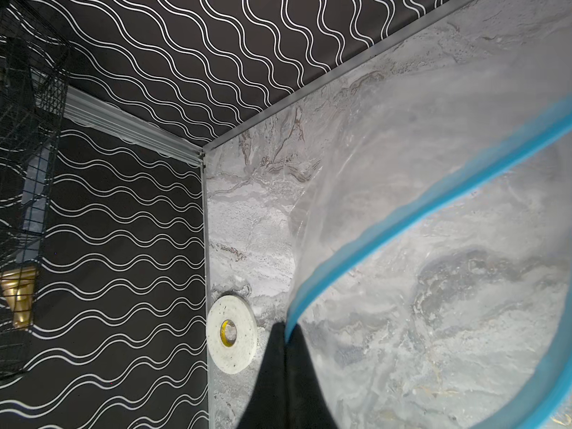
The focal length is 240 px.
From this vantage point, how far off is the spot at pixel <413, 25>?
About 0.365 m from the camera.

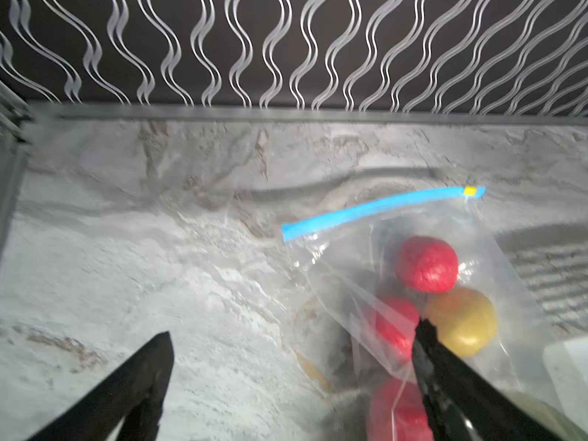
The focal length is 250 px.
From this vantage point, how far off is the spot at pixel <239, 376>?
About 0.245 m from the camera.

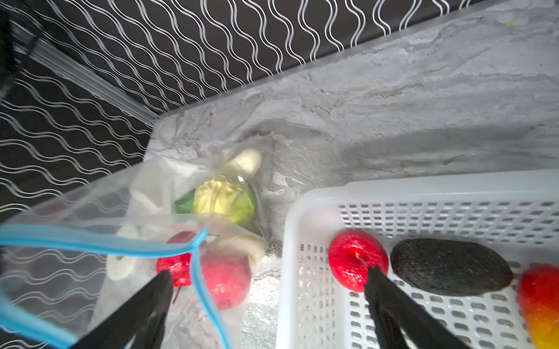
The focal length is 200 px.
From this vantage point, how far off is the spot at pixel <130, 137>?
About 0.638 m from the camera.

